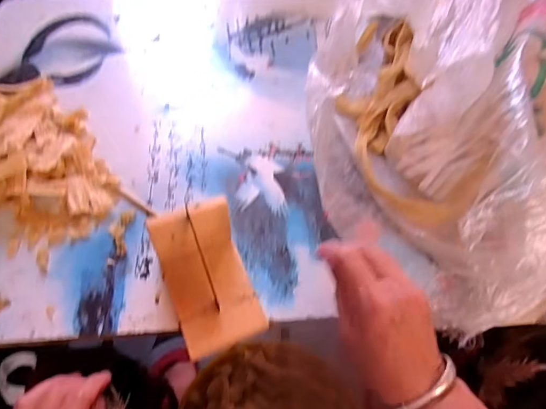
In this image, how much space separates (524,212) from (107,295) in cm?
36.8

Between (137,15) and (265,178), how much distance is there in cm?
37.4

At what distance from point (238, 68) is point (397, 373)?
0.451 meters

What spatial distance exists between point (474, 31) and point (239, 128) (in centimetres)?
27.5

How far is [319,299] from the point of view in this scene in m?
0.395

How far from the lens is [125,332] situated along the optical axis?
0.365m

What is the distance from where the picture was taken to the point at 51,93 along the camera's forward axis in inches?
20.96

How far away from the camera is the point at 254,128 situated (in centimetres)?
52.1

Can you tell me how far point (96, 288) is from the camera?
38.9cm

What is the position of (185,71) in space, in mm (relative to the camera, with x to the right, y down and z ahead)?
(-123, -188, 578)

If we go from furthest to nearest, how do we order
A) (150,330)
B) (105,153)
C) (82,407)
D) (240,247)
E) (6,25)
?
(6,25), (105,153), (240,247), (150,330), (82,407)

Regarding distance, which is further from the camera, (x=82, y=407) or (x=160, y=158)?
(x=160, y=158)

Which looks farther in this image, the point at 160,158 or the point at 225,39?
the point at 225,39

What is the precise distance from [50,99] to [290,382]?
0.492 metres

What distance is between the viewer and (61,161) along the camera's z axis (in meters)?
0.448

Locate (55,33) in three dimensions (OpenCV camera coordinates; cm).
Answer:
(-32.5, -25.5, 60.9)

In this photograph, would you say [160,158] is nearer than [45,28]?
Yes

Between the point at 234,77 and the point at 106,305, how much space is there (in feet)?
1.153

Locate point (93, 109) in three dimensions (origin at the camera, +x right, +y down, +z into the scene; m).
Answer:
(-0.230, -0.122, 0.523)

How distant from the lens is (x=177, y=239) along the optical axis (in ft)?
1.239

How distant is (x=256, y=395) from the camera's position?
0.556 m

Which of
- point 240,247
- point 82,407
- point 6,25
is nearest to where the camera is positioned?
point 82,407

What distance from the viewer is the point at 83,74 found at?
563mm
